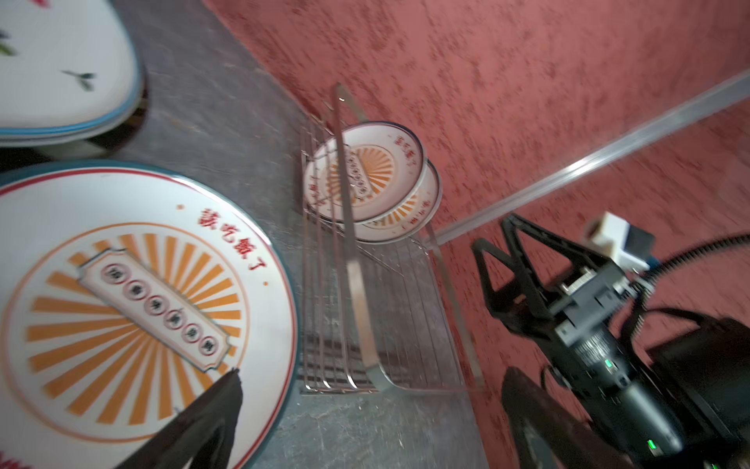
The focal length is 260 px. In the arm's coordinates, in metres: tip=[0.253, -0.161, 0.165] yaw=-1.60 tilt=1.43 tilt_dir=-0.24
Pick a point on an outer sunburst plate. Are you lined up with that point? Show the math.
Outer sunburst plate: at (147, 298)
Where the gripper would land if lowered straight down: (141, 453)
Error right in the picture ≈ -0.047 m (measured parallel to the ground, though from here the point appears right of the landing spot)
Error up in the picture ≈ 0.063 m
Picture right, in the arm's axes = (cos(yaw), sin(yaw)) = (cos(-1.60), sin(-1.60)) = (-0.029, -1.000)
Picture up, in the arm's axes = (-sin(yaw), cos(yaw)) = (1.000, -0.029)
Move = error right · picture right + error up · picture up = -0.047 · (-0.029, -1.000) + 0.063 · (1.000, -0.029) = (0.064, 0.045) m
Target = tip + move = (0.253, -0.161) + (0.064, 0.045) = (0.317, -0.116) m
Distance to move = √(0.064² + 0.045²) = 0.078 m
Lined up (within 0.02 m)? 0.078 ≥ 0.02, so no
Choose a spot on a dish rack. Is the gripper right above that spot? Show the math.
Dish rack: at (397, 350)
Where the gripper would land if lowered straight down: (141, 453)
Error right in the picture ≈ 0.307 m
Error up in the picture ≈ 0.179 m
Picture right, in the arm's axes = (cos(yaw), sin(yaw)) = (cos(-1.60), sin(-1.60)) = (-0.029, -1.000)
Picture up, in the arm's axes = (-sin(yaw), cos(yaw)) = (1.000, -0.029)
Move = error right · picture right + error up · picture up = 0.307 · (-0.029, -1.000) + 0.179 · (1.000, -0.029) = (0.170, -0.312) m
Target = tip + move = (0.253, -0.161) + (0.170, -0.312) = (0.423, -0.473) m
Distance to move = √(0.170² + (-0.312)²) = 0.355 m
Lined up (within 0.02 m)? 0.355 ≥ 0.02, so no
